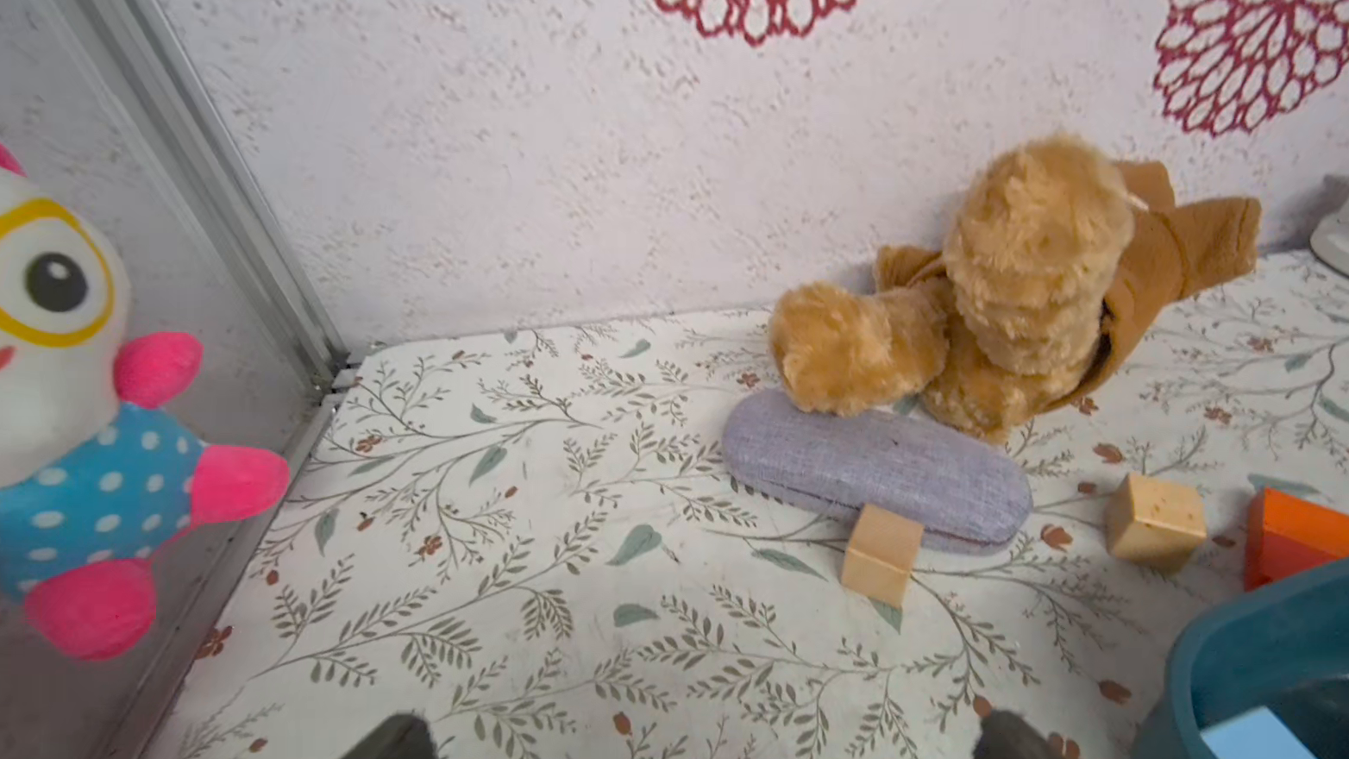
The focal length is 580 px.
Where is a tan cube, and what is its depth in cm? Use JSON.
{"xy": [882, 551], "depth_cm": 25.7}
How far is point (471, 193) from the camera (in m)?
0.404
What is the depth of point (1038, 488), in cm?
31.0
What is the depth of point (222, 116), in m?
0.358
